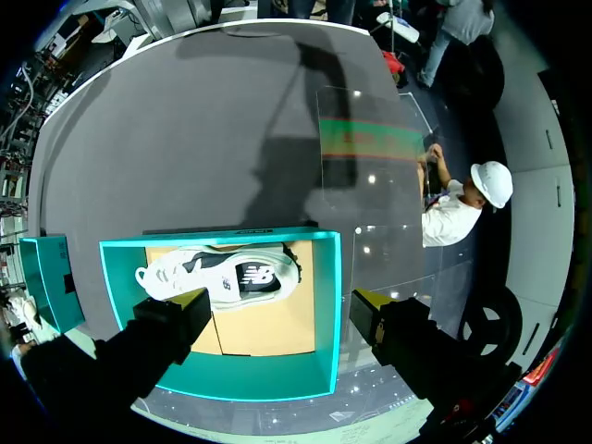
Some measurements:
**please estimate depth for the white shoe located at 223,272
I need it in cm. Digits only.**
26.1

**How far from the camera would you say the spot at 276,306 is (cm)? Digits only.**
36.7

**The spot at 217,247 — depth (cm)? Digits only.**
35.3

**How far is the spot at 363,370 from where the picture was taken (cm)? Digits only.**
39.4

